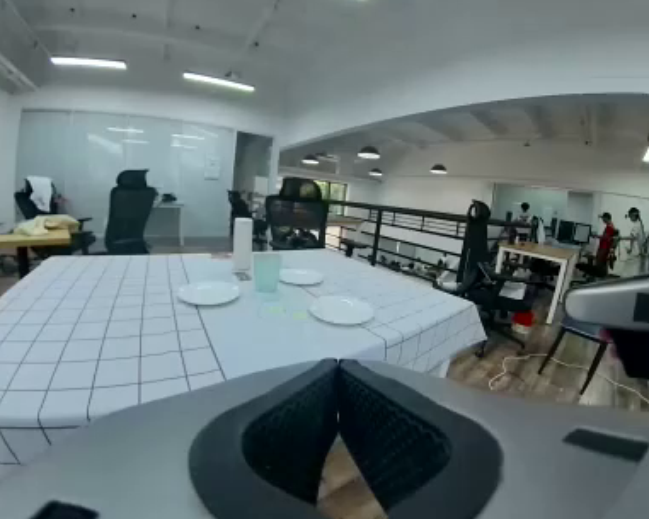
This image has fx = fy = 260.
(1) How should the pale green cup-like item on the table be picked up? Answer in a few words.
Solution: Gently, by its sides
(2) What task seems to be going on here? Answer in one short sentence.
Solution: The gripper seems to be setting or clearing tableware on a table.
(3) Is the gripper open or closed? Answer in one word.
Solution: Closed
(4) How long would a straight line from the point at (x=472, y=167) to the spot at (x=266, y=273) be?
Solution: 6.5m
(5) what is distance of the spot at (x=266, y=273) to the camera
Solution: 0.7m
